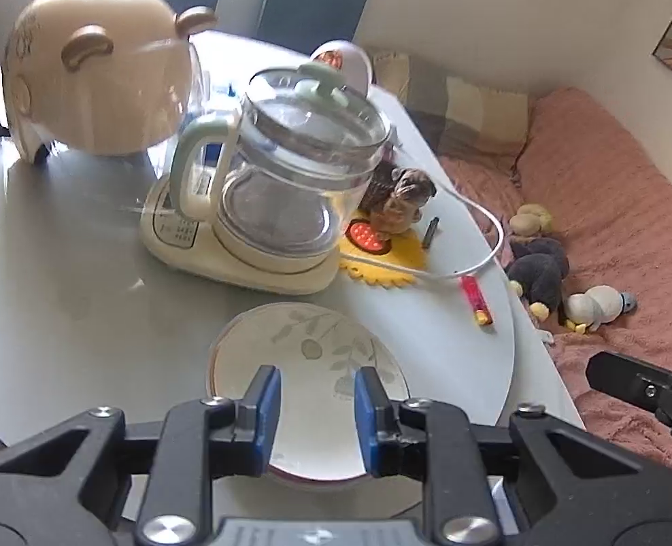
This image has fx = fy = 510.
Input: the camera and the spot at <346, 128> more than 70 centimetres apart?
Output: no
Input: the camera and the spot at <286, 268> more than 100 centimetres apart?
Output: no
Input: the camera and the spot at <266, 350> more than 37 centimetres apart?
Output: yes
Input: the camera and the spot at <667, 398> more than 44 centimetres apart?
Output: no
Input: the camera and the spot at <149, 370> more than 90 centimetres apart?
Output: no
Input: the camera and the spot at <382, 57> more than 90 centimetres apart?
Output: yes
